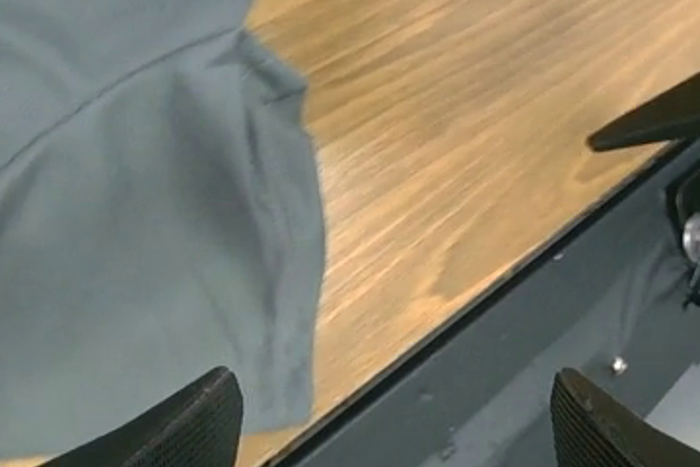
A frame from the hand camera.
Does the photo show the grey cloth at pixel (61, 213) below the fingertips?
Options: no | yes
no
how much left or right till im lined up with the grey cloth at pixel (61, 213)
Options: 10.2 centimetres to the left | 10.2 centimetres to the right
10.2 centimetres to the left
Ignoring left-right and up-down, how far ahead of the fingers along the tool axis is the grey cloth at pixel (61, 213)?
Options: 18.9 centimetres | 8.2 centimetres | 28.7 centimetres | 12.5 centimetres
8.2 centimetres
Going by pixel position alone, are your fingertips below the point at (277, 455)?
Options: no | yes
no
